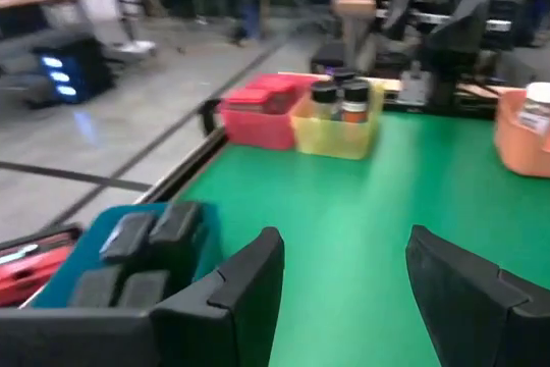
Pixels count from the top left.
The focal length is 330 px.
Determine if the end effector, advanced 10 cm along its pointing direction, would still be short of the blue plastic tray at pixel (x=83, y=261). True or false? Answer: true
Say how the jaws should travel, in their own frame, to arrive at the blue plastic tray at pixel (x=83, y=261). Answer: left by 0.233 m, then down by 0.120 m, then forward by 0.174 m
